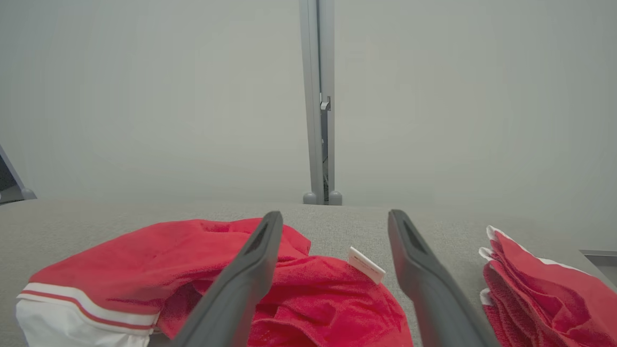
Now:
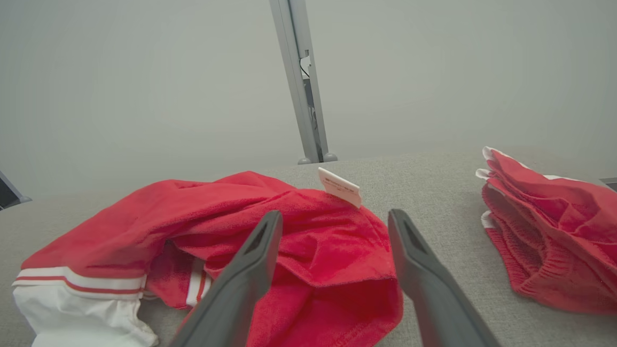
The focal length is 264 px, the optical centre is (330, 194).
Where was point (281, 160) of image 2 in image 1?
[287, 190]
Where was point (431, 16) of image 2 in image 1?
[447, 83]
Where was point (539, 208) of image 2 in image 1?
[536, 301]
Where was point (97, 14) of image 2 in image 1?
[138, 32]
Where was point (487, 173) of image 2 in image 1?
[490, 254]
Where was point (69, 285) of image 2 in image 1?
[82, 311]
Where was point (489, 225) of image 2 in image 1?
[486, 302]
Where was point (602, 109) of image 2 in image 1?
[597, 187]
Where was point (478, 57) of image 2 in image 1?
[486, 124]
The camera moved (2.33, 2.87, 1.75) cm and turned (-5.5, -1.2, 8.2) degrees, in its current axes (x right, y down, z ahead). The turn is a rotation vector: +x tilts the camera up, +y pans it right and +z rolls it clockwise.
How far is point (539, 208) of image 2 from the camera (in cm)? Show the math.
In image 1: (536, 301)
Lens distortion: too large to triangulate
Depth ~ 17.6 cm
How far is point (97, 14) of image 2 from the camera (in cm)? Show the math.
In image 1: (138, 32)
Lens distortion: too large to triangulate
Depth ~ 55.3 cm
